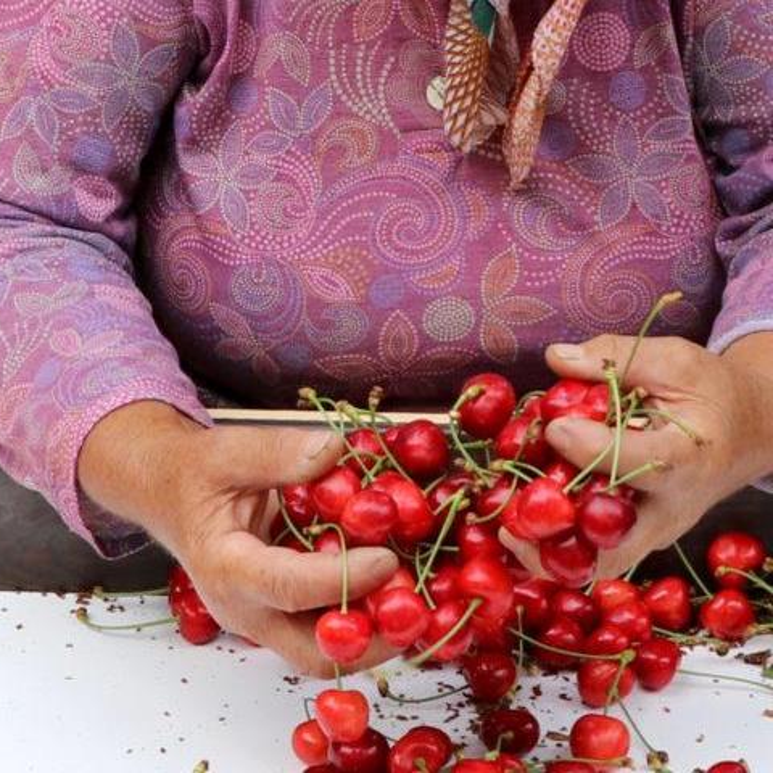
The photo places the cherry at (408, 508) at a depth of 0.876 m.
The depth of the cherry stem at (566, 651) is 1.009 m.
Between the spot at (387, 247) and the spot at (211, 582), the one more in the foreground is the spot at (211, 582).
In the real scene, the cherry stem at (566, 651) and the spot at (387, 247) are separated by 0.193 m, point to point.
